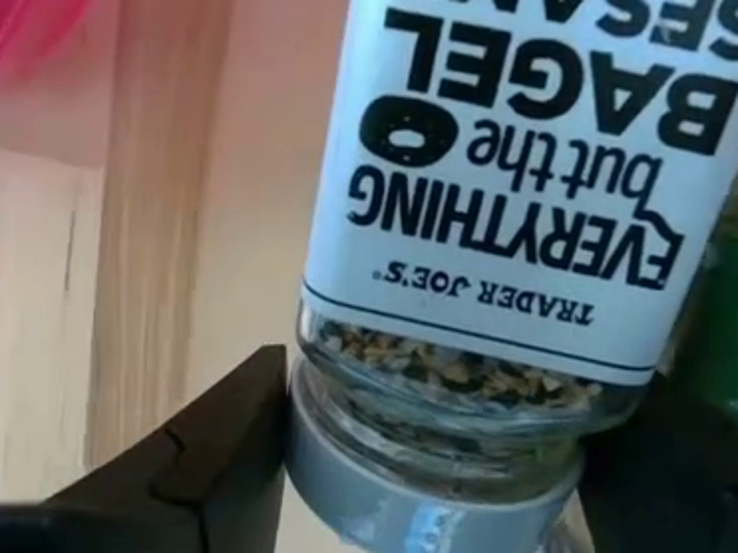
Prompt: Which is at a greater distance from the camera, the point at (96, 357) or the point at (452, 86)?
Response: point at (96, 357)

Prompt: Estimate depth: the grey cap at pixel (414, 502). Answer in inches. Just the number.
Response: 3.1

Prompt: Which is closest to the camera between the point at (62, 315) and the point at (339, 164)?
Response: point at (339, 164)

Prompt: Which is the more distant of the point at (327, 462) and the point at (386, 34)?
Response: point at (327, 462)

